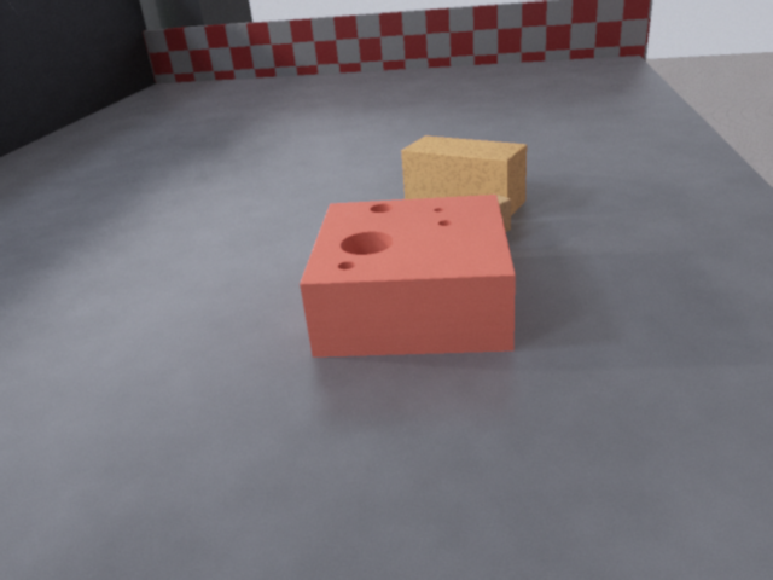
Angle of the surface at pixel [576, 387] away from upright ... 90°
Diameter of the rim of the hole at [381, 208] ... 1.8 cm
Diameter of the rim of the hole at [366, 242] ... 3.6 cm
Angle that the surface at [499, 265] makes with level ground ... 0°
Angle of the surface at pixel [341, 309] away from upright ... 0°
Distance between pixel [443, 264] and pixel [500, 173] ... 19.2 cm
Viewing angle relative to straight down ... 61°
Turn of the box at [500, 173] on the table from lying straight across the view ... 31°
